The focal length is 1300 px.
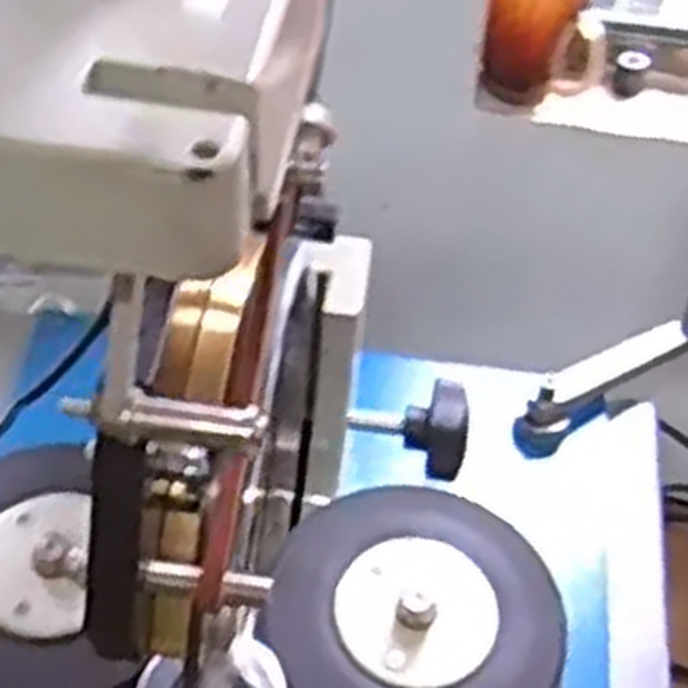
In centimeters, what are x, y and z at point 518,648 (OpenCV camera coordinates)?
(7.5, 13.1, 56.9)

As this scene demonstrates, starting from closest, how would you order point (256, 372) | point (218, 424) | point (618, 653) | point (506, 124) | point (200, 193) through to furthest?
point (200, 193), point (218, 424), point (256, 372), point (618, 653), point (506, 124)

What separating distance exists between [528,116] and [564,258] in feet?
0.414

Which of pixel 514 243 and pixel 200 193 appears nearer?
pixel 200 193

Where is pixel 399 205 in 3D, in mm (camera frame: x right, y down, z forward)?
(46, -116, 1080)

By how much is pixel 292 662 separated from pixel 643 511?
1.337ft

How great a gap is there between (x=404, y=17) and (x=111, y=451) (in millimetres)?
599

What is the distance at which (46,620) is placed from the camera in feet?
1.855

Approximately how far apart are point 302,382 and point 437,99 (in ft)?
1.203

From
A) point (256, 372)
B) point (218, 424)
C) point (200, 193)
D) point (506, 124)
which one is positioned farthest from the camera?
point (506, 124)

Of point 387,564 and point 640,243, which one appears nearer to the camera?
point 387,564

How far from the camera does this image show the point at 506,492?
912 millimetres

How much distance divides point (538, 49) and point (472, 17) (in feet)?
0.178

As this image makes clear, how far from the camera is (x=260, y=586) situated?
1.619ft

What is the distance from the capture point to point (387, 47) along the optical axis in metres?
0.993

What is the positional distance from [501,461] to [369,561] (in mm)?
354

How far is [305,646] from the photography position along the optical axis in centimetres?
56.3

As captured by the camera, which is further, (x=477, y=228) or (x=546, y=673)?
(x=477, y=228)

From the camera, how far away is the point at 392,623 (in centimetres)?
57.0

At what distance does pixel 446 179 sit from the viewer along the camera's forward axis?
1063 mm

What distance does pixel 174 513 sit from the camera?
0.511 meters

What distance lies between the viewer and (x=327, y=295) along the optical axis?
0.733m

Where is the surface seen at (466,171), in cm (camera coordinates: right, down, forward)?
(10.0, -14.1, 105.7)
